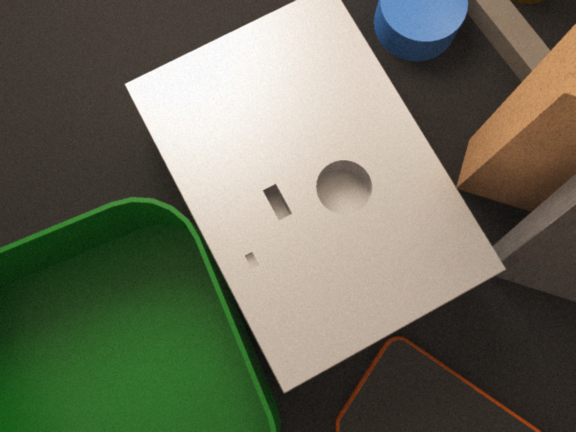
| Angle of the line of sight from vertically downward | 12° |
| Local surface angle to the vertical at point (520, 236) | 0° |
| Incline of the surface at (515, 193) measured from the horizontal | 90° |
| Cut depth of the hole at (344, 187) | 19 mm |
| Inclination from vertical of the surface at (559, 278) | 11° |
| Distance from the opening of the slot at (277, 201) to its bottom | 17 mm |
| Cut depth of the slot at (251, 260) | 4 mm |
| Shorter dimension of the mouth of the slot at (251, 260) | 5 mm |
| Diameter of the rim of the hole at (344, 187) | 32 mm |
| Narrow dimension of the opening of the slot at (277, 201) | 9 mm |
